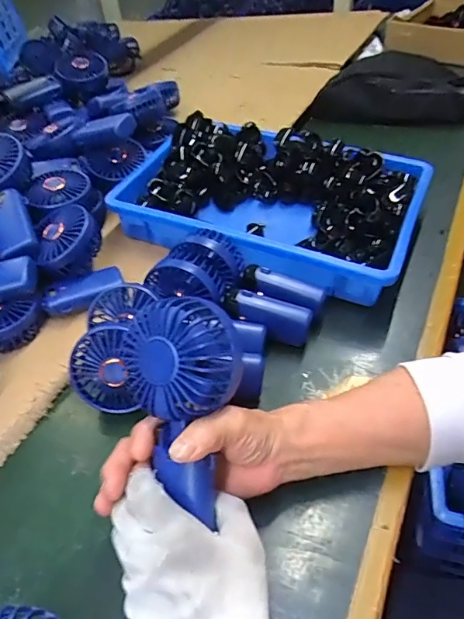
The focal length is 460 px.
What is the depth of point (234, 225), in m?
0.571
